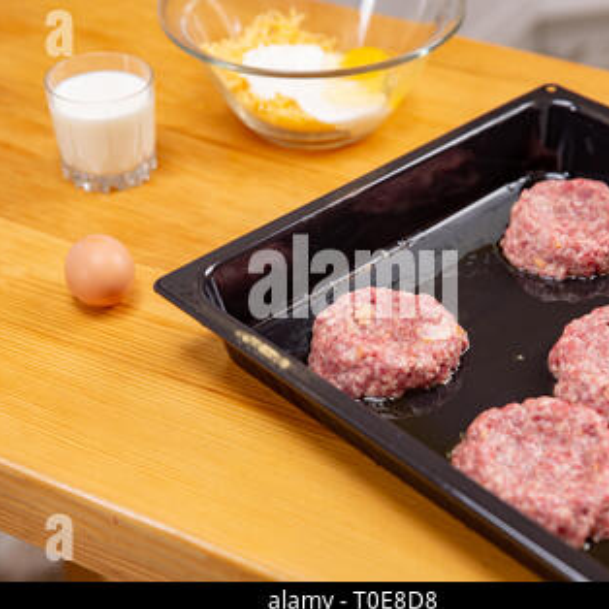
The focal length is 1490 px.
Question: how wide the glass of milk is? Round it.
Answer: 7 cm

Question: Length of the straight line joining the grated cheese in bowl at (303, 92) and the ground meat patty at (553, 466)? Round it.
Answer: 34 cm

Question: Distance from the glass of milk at (103, 119) to the brown egg at (99, 270)? Round it.
Answer: 14 cm

Question: What gripper opening do I need for the brown egg? Round it.
Answer: 4 cm

